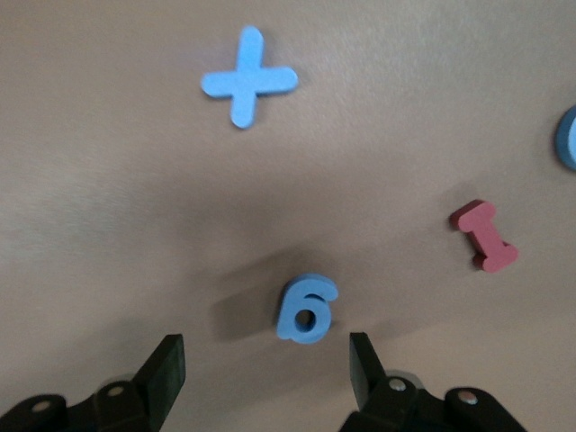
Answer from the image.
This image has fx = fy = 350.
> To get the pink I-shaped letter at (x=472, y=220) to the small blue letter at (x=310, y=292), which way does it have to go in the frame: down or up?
Down.
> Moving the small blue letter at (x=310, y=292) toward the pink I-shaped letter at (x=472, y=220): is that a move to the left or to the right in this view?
Right.
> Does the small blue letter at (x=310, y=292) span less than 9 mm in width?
No.
